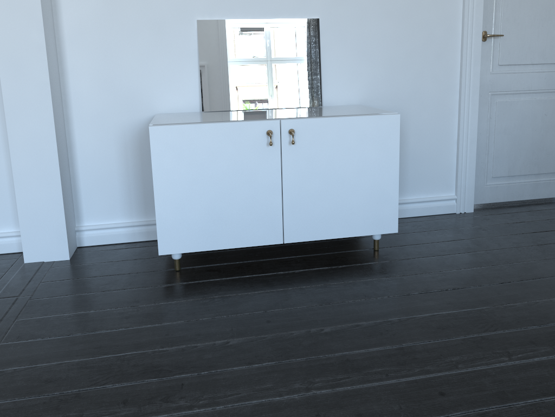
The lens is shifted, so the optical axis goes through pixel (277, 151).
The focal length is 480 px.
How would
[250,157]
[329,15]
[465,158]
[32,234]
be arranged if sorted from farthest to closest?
[465,158] > [329,15] > [32,234] > [250,157]

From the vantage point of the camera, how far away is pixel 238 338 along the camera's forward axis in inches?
69.3

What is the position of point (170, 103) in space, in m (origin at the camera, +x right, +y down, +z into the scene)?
(-0.60, -0.27, 2.68)

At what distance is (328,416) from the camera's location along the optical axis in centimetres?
136

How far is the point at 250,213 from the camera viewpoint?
2293 millimetres

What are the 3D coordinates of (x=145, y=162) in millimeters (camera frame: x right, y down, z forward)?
(-750, 63, 2713)

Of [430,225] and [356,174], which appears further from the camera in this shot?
[430,225]

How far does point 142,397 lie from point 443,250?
1.68m

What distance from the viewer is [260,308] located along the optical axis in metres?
1.98

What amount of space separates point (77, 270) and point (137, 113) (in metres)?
0.88

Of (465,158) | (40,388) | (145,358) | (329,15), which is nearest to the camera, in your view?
(40,388)

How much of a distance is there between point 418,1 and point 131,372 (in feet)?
8.01

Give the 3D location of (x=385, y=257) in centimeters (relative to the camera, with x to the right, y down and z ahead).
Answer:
(55, 54, 244)

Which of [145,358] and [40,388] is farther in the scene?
[145,358]

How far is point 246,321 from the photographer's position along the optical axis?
1.87m

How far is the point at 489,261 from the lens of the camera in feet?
7.76

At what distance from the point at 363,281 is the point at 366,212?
365 millimetres

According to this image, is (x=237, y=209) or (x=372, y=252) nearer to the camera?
(x=237, y=209)

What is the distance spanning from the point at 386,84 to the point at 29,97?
1.97 metres

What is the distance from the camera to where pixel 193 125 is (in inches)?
85.5

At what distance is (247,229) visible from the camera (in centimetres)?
231

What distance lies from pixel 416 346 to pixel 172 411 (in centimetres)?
85

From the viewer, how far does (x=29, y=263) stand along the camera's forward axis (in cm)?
248
